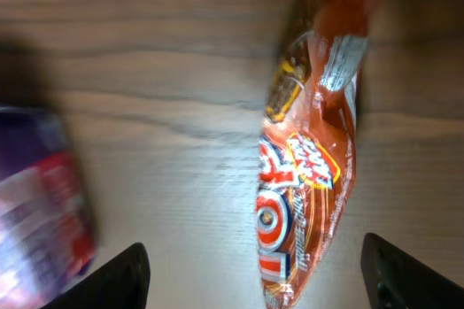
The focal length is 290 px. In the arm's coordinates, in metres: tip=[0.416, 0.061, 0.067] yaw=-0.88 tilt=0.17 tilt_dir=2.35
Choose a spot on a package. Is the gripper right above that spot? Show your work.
Package: at (30, 234)
Going straight down, the gripper lands at: (270, 164)
Gap right in the image ~ -0.126 m
Gap up in the image ~ -0.033 m
Image right, in the arm's axes = (cos(yaw), sin(yaw)) = (cos(-0.88), sin(-0.88)) = (0.637, -0.771)
Image up, in the arm's axes = (-sin(yaw), cos(yaw)) = (0.771, 0.637)
Move = gap right * image right + gap up * image up = -0.126 * (0.637, -0.771) + (-0.033) * (0.771, 0.637) = (-0.106, 0.076) m
Target = tip + move = (0.416, 0.061) + (-0.106, 0.076) = (0.310, 0.137) m
Length of the move = sqrt((-0.106)**2 + 0.076**2) = 0.130 m
Lined up (within 0.02 m)? 0.130 >= 0.02, so no
